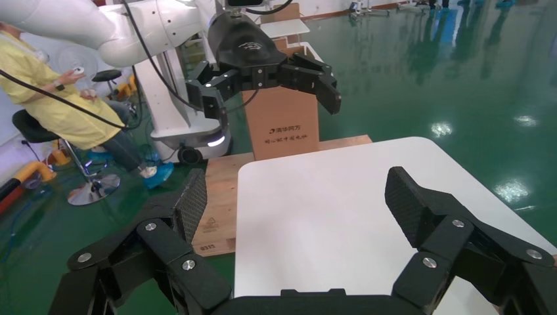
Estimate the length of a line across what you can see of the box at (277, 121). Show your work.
Actual size: about 40.7 cm
Endpoints: (248, 126), (317, 116)
Size in pixels = sqrt((317 - 248)^2 + (126 - 116)^2) = 70 px
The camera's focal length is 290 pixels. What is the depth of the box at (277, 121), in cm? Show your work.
Depth = focal length * actual size / size in pixels = 290 * 40.7 / 70 = 168.6 cm
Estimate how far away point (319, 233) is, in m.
0.616
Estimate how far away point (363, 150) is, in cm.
84.5
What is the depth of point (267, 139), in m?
1.731
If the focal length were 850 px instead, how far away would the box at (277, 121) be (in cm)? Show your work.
Depth = focal length * actual size / size in pixels = 850 * 40.7 / 70 = 494.2 cm
